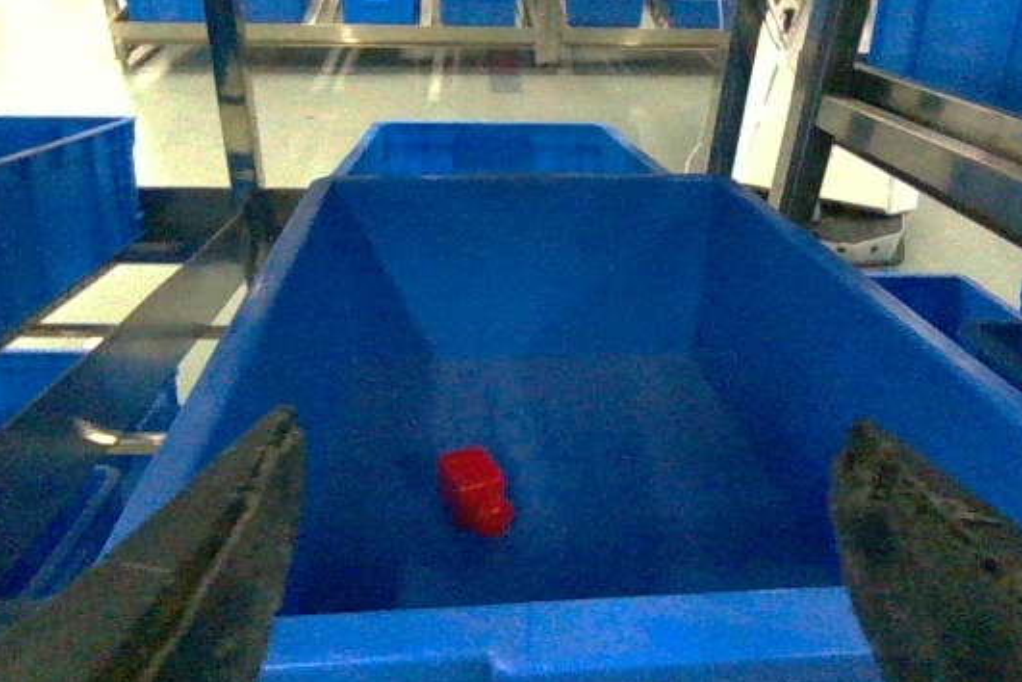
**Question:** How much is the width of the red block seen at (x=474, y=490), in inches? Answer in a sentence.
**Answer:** The width of the red block seen at (x=474, y=490) is 1.6in.

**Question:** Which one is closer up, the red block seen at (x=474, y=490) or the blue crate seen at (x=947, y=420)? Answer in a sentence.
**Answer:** Between the red block seen at (x=474, y=490) and the blue crate seen at (x=947, y=420), the one that comes first in depth is the blue crate.

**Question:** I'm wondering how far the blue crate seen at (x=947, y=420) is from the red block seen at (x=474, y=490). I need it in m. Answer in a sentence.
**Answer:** The distance separating the red block seen at (x=474, y=490) and the blue crate seen at (x=947, y=420) is roughly 0.263m.

